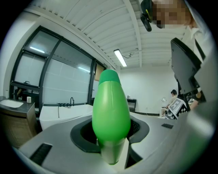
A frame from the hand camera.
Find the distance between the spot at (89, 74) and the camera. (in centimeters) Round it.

Somewhere near 197 cm.

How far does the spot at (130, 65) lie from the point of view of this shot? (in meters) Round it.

The camera is 2.82 m from the spot at (130, 65).

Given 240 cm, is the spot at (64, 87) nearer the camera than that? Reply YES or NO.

YES

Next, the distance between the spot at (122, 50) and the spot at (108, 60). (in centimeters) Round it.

They're about 83 cm apart.

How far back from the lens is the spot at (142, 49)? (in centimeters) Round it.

Close to 155 cm.

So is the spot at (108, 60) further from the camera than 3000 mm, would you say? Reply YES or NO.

NO

